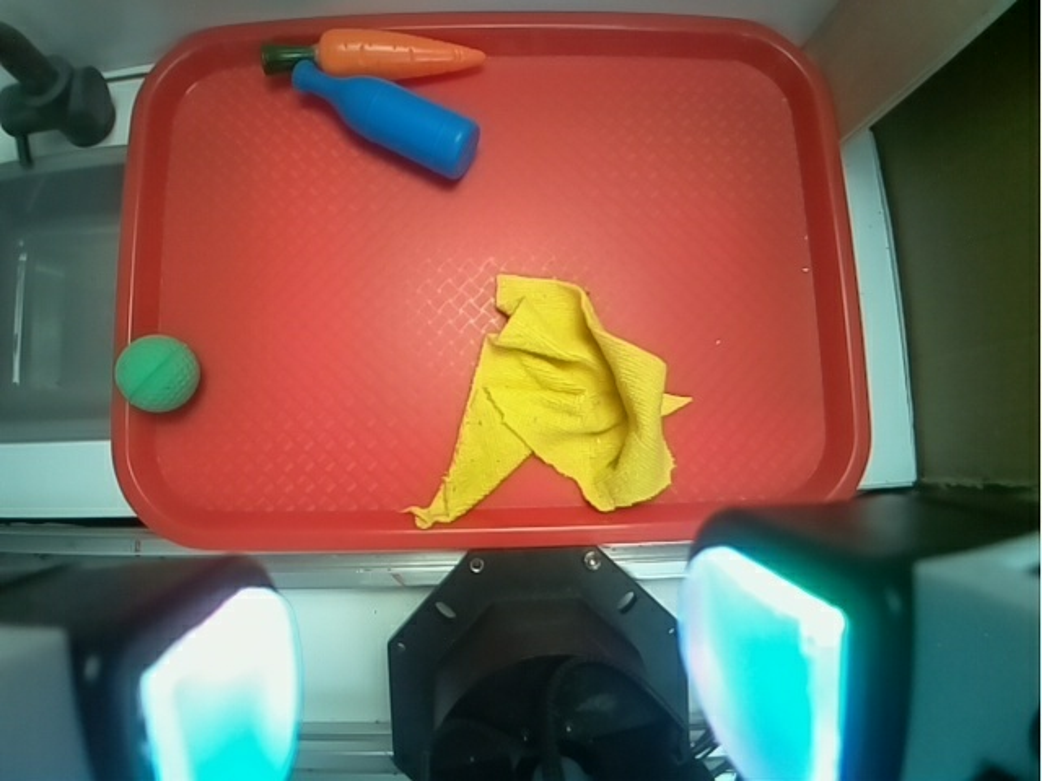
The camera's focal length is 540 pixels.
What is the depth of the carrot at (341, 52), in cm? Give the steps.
Real size: about 12.4 cm
Edge pixels: (262, 49), (484, 58)
Size in the image = sqrt((484 - 262)^2 + (58 - 49)^2) = 222 px
Depth = focal length * real size / size in the image = 540 * 12.4 / 222 = 30.2 cm
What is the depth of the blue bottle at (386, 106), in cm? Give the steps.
Real size: about 3.1 cm
Edge pixels: (371, 140), (396, 85)
Size in the image = sqrt((396 - 371)^2 + (140 - 85)^2) = 60 px
Depth = focal length * real size / size in the image = 540 * 3.1 / 60 = 27.9 cm
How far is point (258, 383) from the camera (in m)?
0.292
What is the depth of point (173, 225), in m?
0.299
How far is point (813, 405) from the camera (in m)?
0.294
